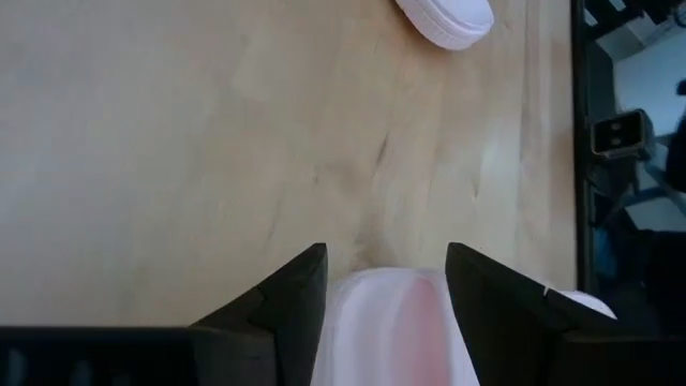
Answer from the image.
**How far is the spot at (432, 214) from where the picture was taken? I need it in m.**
Maybe 0.228 meters.

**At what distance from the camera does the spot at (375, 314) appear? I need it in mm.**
Estimated at 155 millimeters.

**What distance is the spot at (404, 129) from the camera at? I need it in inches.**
Close to 9.1 inches.

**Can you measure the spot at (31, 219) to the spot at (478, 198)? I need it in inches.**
Best guess: 9.8 inches.

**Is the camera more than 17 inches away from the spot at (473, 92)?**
No

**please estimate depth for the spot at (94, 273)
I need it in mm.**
Estimated at 127 millimeters.

